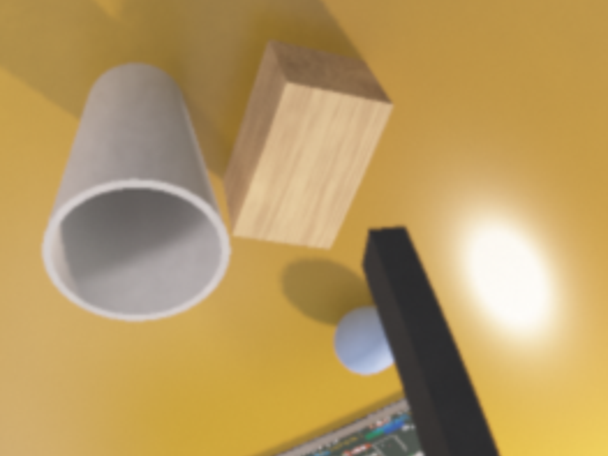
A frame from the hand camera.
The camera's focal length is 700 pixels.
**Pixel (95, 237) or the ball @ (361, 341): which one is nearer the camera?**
pixel (95, 237)

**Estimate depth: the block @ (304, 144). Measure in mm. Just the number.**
312

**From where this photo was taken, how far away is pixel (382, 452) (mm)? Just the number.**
563

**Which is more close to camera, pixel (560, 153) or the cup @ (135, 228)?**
cup @ (135, 228)

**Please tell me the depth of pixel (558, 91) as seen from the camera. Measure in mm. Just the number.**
382

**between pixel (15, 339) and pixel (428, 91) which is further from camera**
pixel (15, 339)

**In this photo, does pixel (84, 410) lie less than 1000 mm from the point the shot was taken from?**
yep

